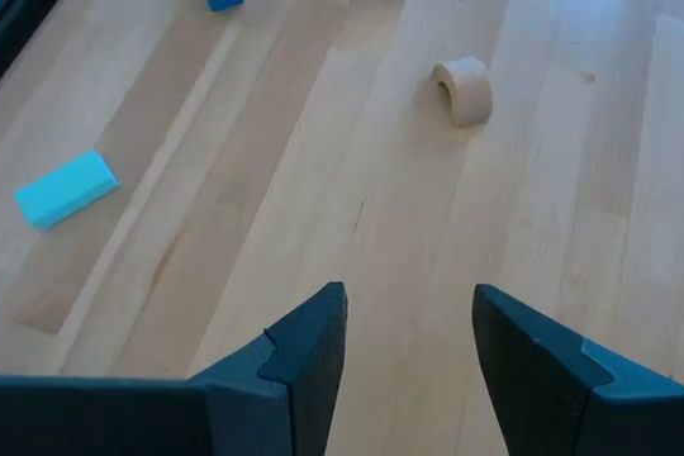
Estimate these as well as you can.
The physical width of the mint-teal block @ <66, 190> comes out to 3.4 centimeters.
The estimated distance from the mint-teal block @ <66, 190> to the wooden arch block @ <464, 88> is 31.3 centimeters.
Relative to the camera, the mint-teal block @ <66, 190> sits at a depth of 29.7 centimeters.
